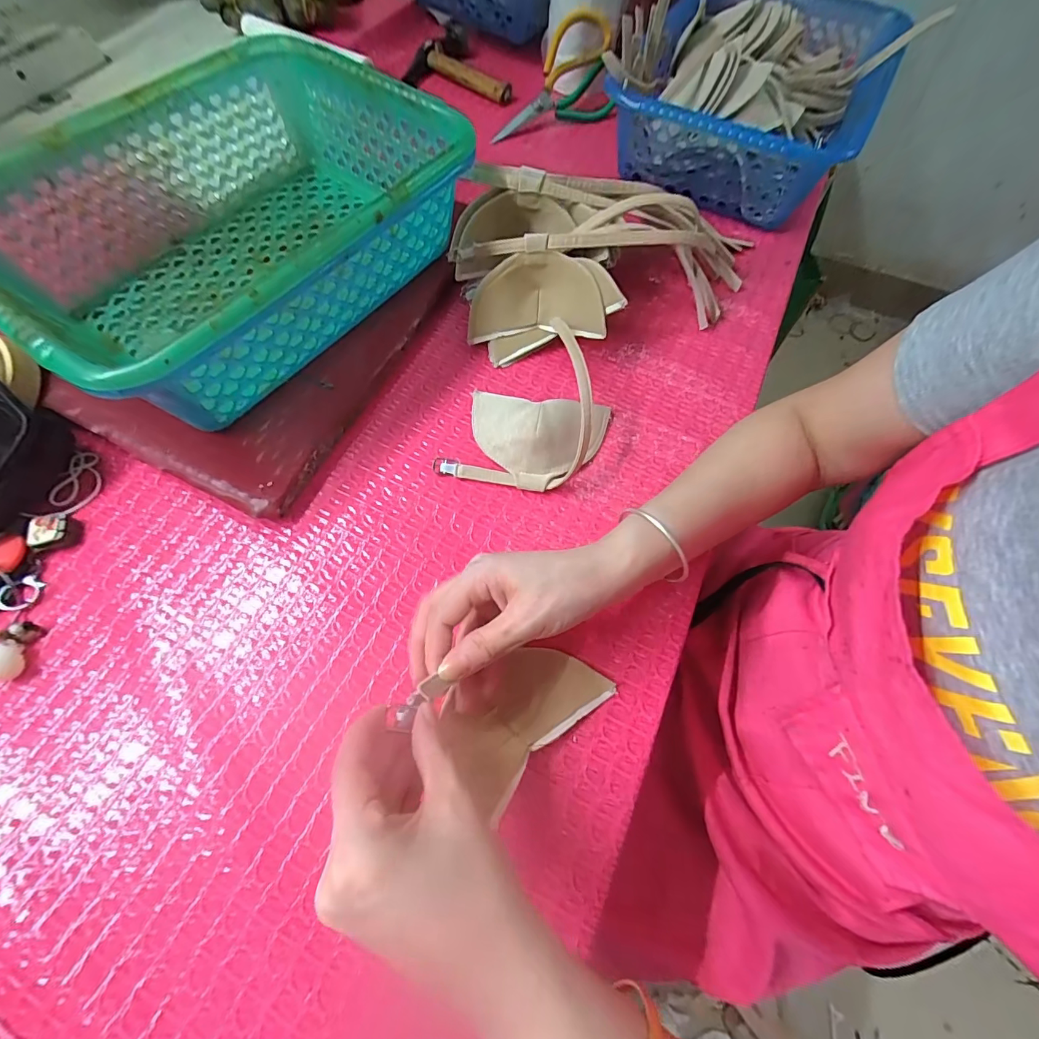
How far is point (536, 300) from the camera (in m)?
0.376
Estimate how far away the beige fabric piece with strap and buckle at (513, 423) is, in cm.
36.8
